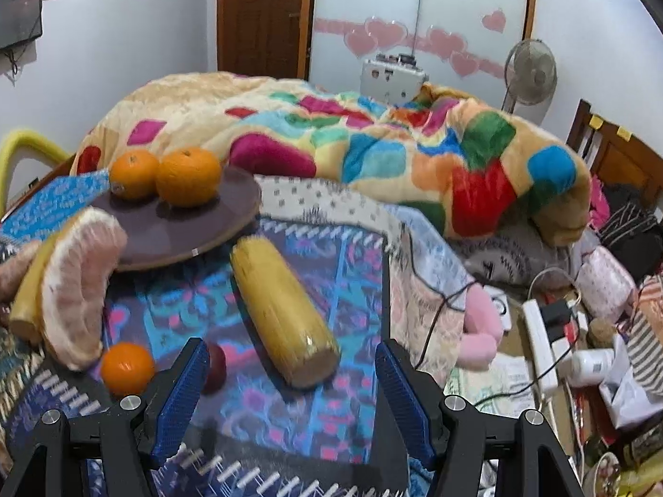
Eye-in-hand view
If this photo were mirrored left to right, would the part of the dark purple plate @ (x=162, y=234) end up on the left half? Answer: no
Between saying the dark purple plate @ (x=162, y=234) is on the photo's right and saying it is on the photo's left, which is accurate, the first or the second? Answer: the second
